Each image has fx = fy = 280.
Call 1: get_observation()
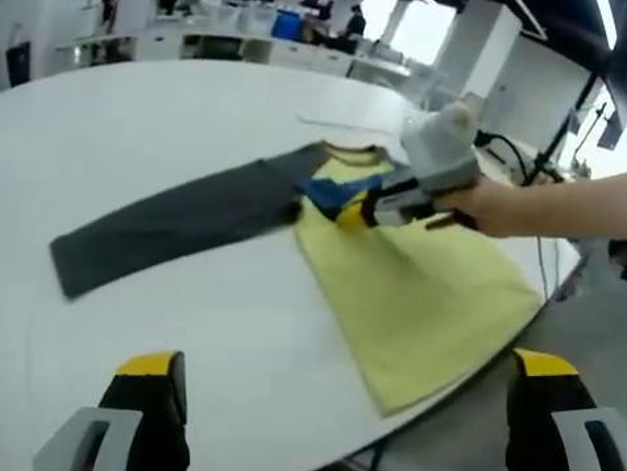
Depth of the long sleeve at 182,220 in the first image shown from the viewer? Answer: 29.4 centimetres.
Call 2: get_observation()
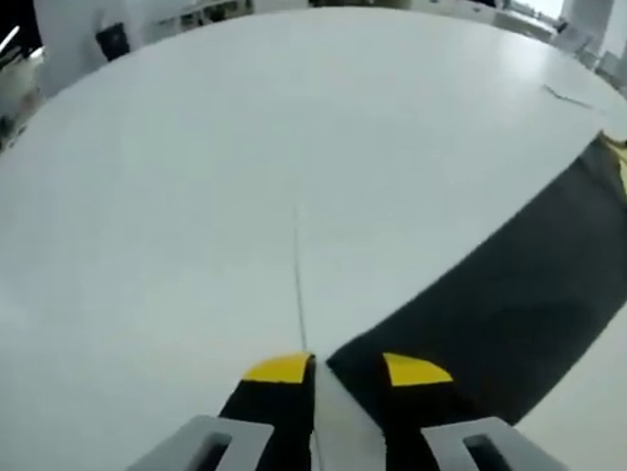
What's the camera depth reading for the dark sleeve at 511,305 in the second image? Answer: 12.3 centimetres.
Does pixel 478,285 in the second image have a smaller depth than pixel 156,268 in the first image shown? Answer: Yes.
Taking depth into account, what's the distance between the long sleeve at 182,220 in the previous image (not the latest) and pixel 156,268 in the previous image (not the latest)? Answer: 7.0 centimetres.
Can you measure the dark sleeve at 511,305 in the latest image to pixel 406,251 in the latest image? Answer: 7.0 centimetres.
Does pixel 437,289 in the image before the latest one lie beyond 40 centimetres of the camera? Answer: No.
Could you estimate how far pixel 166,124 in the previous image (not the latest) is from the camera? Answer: 44.4 centimetres.
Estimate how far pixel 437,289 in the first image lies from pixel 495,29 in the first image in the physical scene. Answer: 472.0 centimetres.
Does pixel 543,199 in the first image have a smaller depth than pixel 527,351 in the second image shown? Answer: No.
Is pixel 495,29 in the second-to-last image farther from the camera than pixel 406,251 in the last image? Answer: Yes.
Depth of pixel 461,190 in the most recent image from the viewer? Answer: 17.6 centimetres.
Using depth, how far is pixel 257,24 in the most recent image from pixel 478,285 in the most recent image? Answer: 72.7 centimetres.
